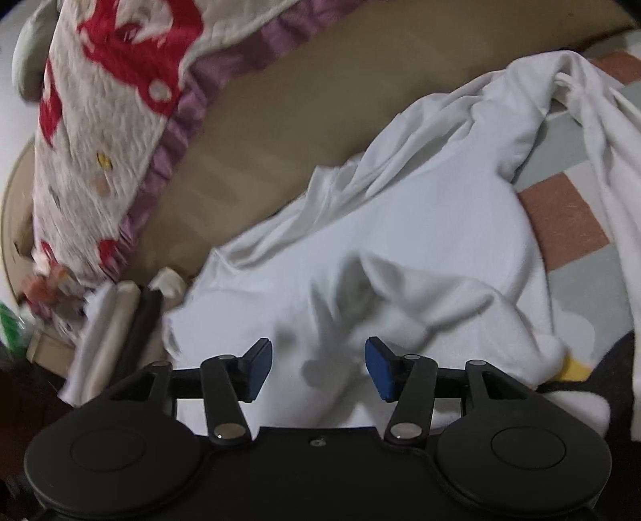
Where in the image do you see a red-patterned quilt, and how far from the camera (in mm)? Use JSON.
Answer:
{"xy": [112, 100], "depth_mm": 304}

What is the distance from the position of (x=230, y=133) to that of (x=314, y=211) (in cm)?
17.6

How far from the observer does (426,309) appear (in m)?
0.155

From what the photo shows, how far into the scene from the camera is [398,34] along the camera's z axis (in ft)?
0.753

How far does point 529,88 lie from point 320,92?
0.757ft

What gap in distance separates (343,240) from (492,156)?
0.151 metres

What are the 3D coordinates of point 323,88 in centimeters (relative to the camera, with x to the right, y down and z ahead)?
(0.9, -22.0, 29.8)

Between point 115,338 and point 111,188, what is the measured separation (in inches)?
11.12

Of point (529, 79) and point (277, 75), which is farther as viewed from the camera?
point (277, 75)

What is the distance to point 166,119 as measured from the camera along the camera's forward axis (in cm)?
32.9

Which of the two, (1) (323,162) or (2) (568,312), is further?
(1) (323,162)

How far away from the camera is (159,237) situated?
1.820 feet

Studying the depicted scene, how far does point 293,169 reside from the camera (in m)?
0.402

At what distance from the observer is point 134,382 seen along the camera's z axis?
7.6cm

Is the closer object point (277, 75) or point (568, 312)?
point (568, 312)

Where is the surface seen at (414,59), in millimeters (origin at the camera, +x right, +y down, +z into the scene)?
(107, -239, 251)

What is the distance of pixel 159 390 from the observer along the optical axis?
0.233ft

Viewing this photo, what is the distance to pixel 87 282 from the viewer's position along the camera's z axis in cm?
68.7
